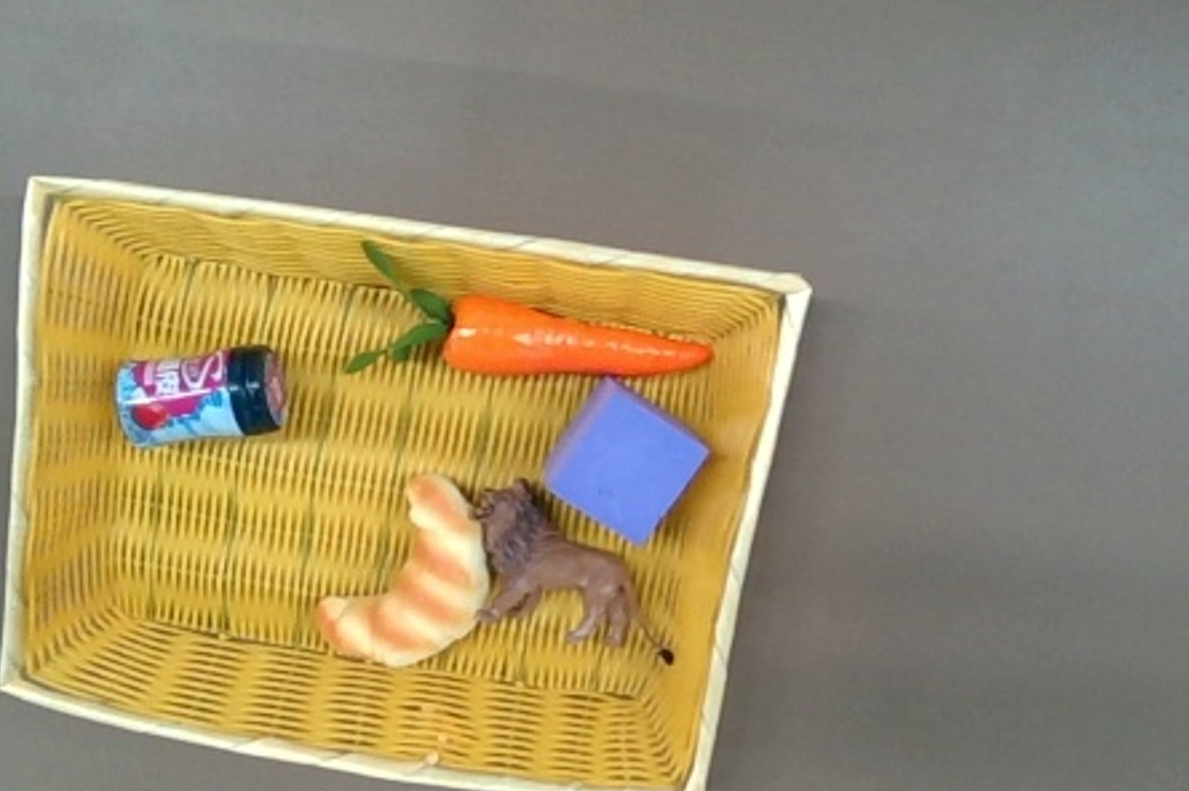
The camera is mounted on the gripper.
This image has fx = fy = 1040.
Looking at the yellow basket, how wide is it?
Answer: 381 millimetres.
depth from camera for the yellow basket
Answer: 606 millimetres.
